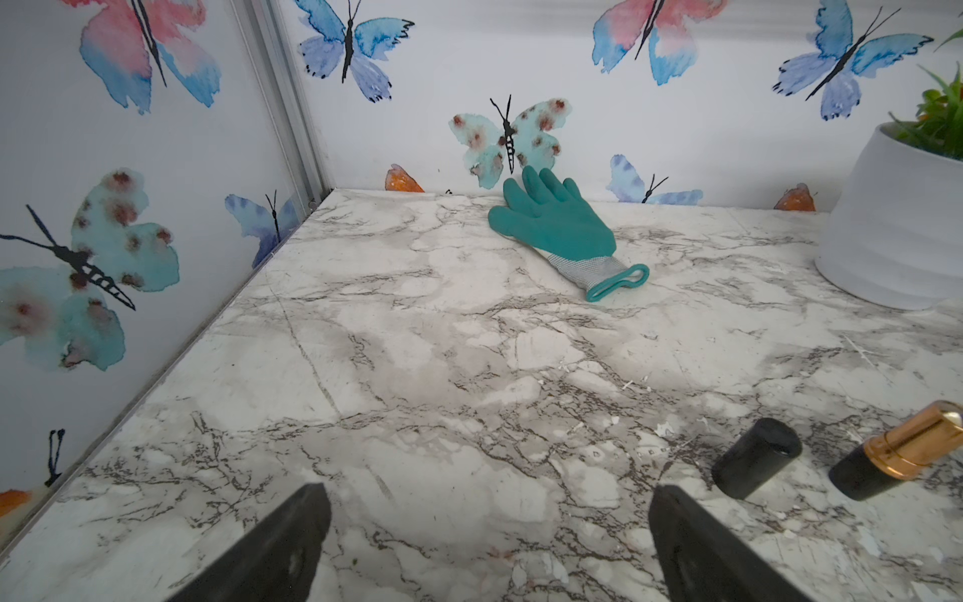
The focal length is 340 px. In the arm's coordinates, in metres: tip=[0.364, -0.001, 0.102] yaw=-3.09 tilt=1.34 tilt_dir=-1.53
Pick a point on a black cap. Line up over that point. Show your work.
Black cap: at (767, 448)
Going straight down, the gripper lands at: (483, 589)
Gap right in the image ≈ 0.130 m
Gap up in the image ≈ 0.039 m
Image right, in the arm's axes = (cos(yaw), sin(yaw)) = (cos(-3.09), sin(-3.09)) = (-0.999, -0.052)
Image up, in the arm's axes = (-sin(yaw), cos(yaw)) = (0.052, -0.999)
Move = gap right × image right + gap up × image up = 0.130 × (-0.999, -0.052) + 0.039 × (0.052, -0.999) = (-0.128, -0.046) m
Target = tip + move = (0.364, -0.001) + (-0.128, -0.046) = (0.236, -0.047) m
Distance to move = √((-0.128)² + (-0.046)²) = 0.136 m
Lined up before the move (within 0.02 m)? 0.136 ≥ 0.02, so no
